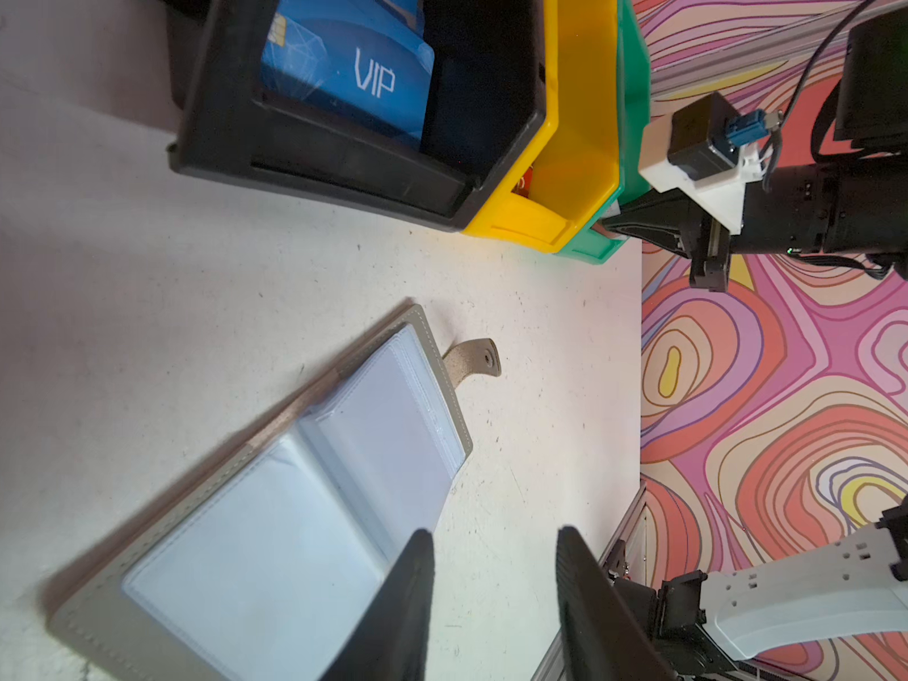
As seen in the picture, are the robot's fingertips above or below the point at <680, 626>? above
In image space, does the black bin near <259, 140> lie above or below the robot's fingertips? above
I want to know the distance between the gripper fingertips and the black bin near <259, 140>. 0.121 m
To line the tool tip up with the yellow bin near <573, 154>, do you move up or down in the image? up
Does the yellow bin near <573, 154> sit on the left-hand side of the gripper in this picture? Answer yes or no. no
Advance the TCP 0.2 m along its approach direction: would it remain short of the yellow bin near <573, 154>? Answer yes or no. yes
